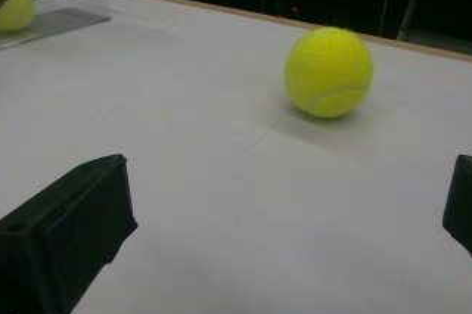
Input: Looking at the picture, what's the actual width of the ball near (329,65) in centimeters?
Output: 6.0 cm
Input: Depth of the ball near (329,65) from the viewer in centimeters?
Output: 21.5 cm
